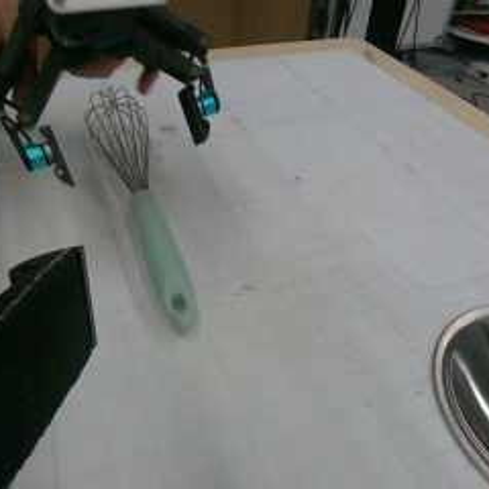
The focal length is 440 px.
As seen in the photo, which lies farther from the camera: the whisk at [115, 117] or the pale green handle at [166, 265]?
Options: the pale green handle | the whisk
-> the whisk
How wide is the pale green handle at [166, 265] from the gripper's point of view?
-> 2.4 cm
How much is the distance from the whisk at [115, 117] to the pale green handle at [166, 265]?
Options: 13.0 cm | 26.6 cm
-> 26.6 cm
